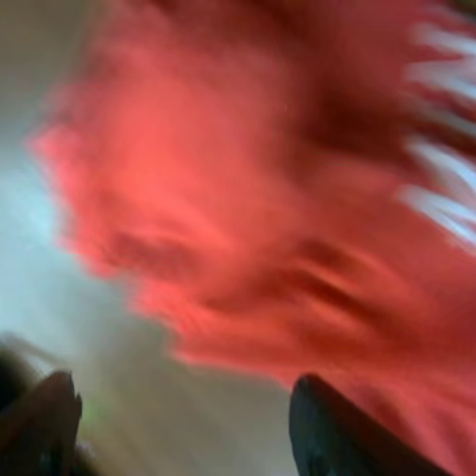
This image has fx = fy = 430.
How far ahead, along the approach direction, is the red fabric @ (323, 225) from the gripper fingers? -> About 11.3 centimeters along the axis.
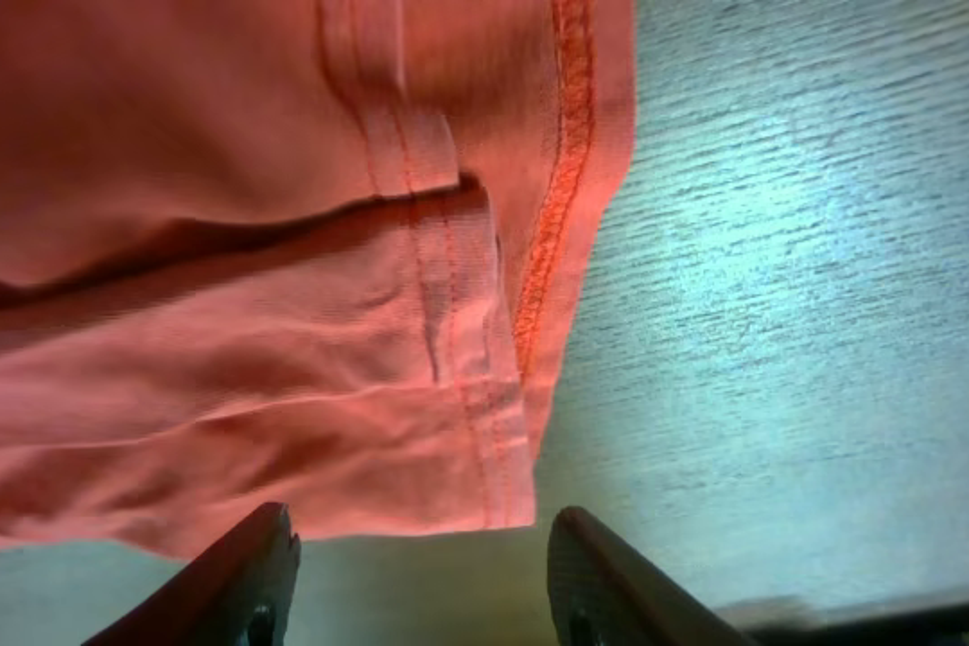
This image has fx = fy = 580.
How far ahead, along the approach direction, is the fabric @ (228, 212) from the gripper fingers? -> About 4.7 centimeters along the axis.
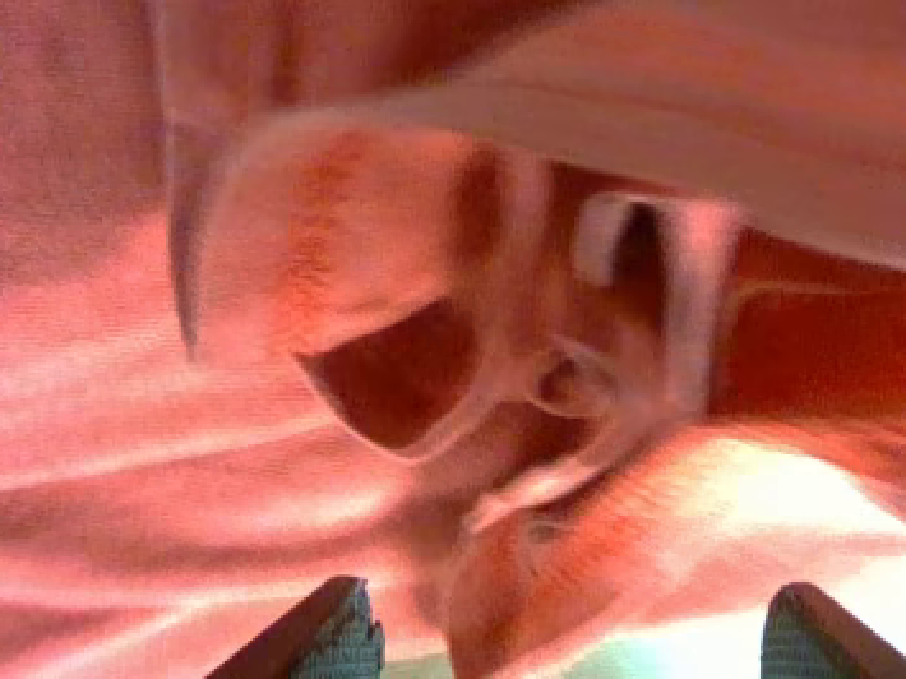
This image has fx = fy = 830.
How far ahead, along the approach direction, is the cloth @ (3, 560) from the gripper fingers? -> About 5.5 centimeters along the axis.
